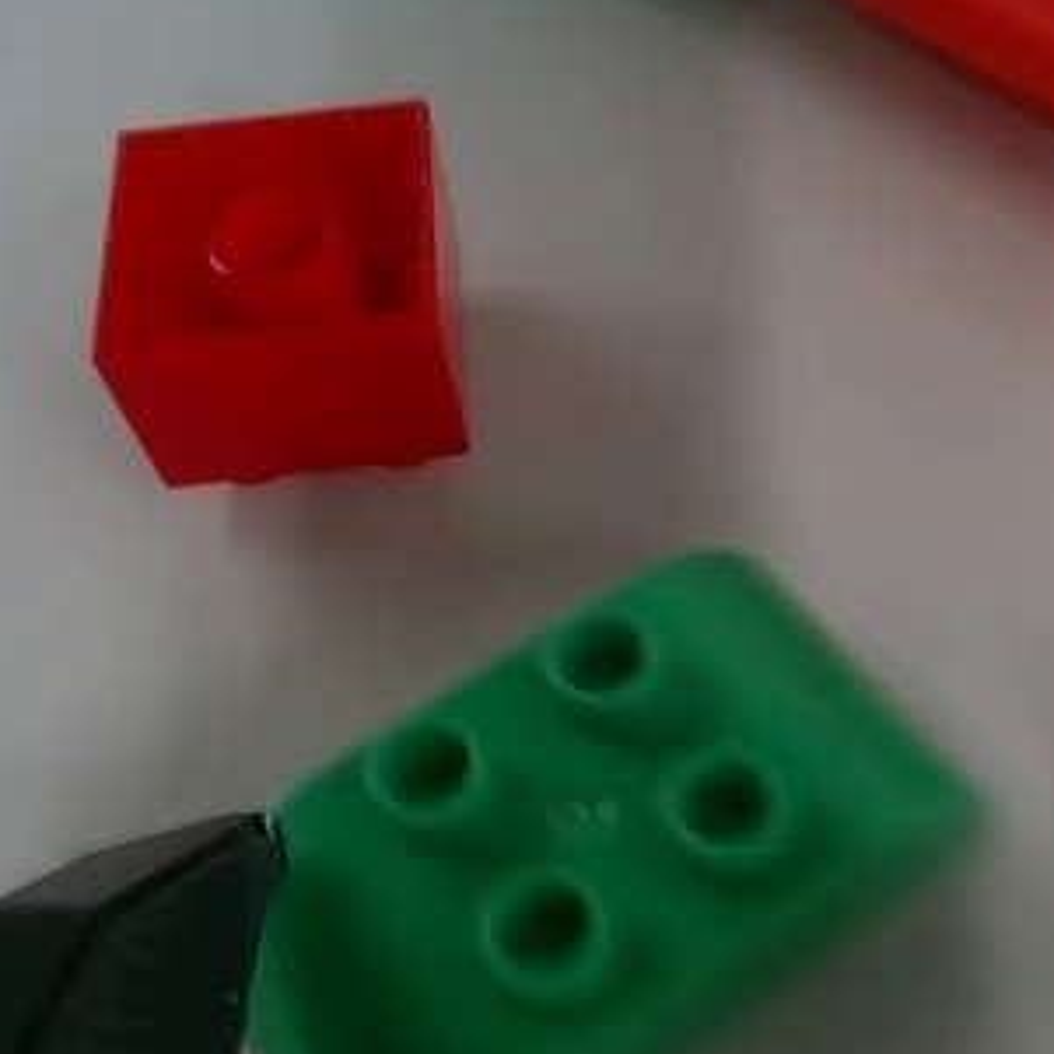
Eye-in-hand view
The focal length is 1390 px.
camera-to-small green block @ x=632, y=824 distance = 11 centimeters.
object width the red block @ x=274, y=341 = 3 centimeters.
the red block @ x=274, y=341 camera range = 13 centimeters.
